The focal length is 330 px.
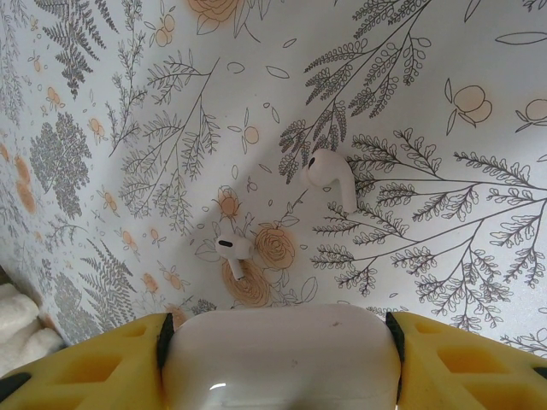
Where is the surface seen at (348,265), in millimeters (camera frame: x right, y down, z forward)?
(37, 31, 169)

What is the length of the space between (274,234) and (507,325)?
0.115 m

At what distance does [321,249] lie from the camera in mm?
175

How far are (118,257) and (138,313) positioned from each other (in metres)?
0.062

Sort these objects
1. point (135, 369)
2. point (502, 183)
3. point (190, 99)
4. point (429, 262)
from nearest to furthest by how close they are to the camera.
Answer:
1. point (135, 369)
2. point (502, 183)
3. point (429, 262)
4. point (190, 99)

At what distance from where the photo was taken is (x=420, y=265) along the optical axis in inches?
5.80

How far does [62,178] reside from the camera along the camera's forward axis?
1.034ft

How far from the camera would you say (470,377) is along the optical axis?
60 millimetres

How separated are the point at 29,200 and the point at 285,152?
36.7 cm

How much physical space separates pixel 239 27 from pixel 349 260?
0.408 feet

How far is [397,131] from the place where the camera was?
0.437 ft

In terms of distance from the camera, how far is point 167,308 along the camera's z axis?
11.42 inches

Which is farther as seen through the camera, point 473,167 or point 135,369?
point 473,167

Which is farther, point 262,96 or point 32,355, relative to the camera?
point 32,355

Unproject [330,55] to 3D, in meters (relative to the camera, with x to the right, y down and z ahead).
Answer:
(0.022, -0.062, 0.137)

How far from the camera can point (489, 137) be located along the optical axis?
117 mm

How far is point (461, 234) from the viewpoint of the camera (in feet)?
0.438
